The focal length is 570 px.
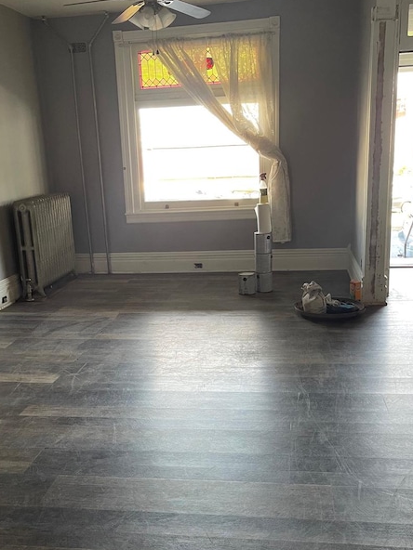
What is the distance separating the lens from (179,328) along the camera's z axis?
4476 mm

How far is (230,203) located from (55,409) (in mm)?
3662

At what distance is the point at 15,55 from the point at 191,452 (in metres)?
4.73

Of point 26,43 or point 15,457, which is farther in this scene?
point 26,43

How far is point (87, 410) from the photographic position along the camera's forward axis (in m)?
3.14

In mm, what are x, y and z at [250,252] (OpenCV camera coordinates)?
(493, -250, 6348)

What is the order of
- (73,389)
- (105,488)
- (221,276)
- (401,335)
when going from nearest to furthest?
(105,488) < (73,389) < (401,335) < (221,276)

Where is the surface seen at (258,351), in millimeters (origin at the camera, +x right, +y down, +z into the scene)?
(359, 537, 3918)

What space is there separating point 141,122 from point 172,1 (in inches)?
74.4

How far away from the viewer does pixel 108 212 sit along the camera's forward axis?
6.49m

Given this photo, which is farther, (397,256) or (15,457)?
(397,256)

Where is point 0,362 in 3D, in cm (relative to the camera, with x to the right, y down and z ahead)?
(-144, 61, 390)

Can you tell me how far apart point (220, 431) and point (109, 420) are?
63 cm

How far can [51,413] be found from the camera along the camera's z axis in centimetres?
311

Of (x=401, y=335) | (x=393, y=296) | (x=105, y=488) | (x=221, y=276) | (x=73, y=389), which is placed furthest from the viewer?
(x=221, y=276)

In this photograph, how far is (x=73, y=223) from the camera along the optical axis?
21.4 ft

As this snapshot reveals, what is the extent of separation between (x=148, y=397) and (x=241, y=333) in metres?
1.22

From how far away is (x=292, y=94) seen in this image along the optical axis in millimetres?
5965

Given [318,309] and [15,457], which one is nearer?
[15,457]

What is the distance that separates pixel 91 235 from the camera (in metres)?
6.56

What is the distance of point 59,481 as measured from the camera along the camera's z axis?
8.01 feet

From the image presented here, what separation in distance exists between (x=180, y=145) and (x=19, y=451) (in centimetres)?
423

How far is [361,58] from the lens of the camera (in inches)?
216
